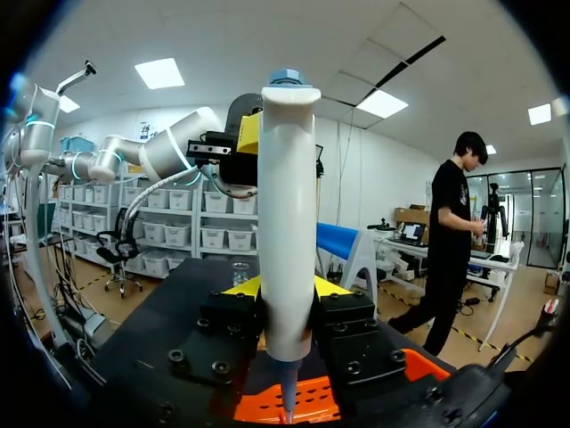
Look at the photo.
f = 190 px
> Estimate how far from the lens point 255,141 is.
Depth: 10.7 cm.
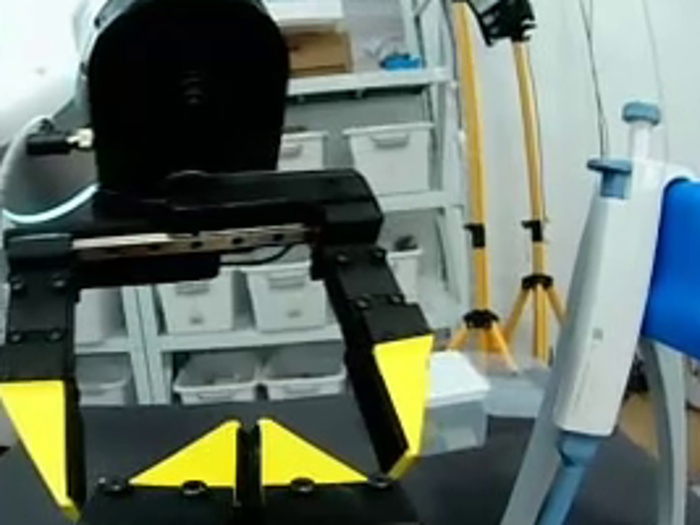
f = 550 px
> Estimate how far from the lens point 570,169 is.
Depth: 238.5 cm.
